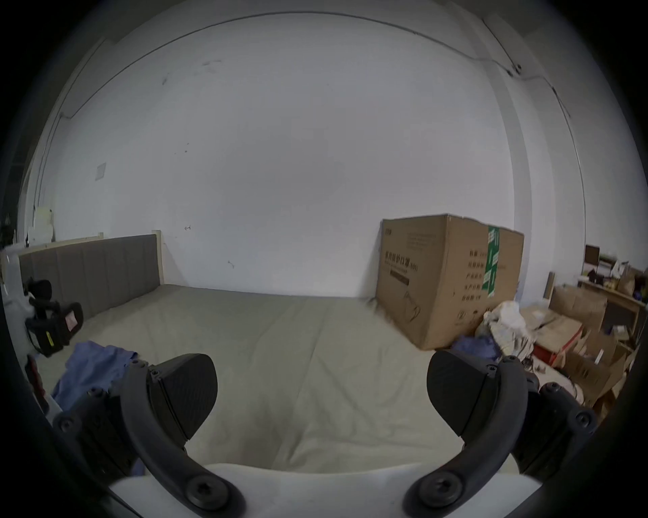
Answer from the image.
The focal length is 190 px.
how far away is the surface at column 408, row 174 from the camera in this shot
109.7 centimeters
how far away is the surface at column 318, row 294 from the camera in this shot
118.3 centimeters
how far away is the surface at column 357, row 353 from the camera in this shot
59.4 centimeters
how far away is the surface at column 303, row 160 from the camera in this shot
104.8 centimeters
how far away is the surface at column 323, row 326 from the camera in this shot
77.3 centimeters
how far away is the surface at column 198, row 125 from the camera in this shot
94.0 centimeters
